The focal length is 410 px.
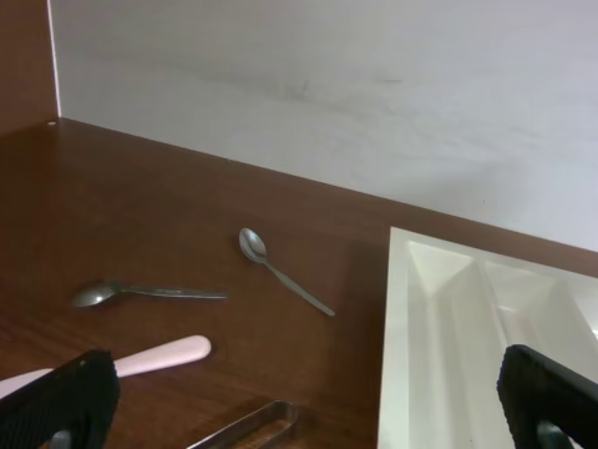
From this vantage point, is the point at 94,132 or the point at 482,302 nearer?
the point at 482,302

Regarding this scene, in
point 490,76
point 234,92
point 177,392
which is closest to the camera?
point 177,392

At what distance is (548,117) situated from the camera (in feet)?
1.642

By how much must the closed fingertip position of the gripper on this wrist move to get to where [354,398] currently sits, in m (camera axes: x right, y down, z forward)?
(0.039, 0.095, 0.202)

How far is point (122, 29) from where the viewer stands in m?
0.625

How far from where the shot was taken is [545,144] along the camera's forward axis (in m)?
0.515

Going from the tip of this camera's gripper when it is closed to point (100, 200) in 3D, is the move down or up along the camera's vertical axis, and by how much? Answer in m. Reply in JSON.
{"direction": "up", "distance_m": 0.063}

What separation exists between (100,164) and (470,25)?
1.707 ft

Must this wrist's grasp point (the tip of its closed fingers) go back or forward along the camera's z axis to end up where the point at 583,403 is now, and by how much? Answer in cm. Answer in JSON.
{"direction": "back", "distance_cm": 2.9}

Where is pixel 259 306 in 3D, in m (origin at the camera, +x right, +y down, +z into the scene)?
(-0.035, 0.074, 0.369)

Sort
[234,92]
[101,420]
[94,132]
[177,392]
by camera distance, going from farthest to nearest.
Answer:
[94,132] > [234,92] > [177,392] > [101,420]

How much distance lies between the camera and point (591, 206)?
53.0 centimetres

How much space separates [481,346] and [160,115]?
57.8cm

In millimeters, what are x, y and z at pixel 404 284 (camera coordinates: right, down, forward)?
(90, 52, 342)

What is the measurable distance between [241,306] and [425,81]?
1.236 feet

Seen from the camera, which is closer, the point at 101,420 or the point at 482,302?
the point at 101,420

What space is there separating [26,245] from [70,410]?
0.386m

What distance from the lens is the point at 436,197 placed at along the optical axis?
0.589 meters

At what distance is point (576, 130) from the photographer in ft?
1.632

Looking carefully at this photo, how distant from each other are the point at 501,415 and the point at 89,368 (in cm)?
28.1

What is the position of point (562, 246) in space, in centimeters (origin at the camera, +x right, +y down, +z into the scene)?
(37.7, 3.1, 56.3)

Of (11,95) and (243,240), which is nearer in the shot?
(243,240)

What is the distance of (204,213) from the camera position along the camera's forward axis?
499 mm

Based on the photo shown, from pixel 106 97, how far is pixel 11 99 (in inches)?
5.19

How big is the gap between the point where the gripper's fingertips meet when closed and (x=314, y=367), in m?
0.235

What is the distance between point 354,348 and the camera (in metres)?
0.340

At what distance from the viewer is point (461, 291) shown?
1.330 ft
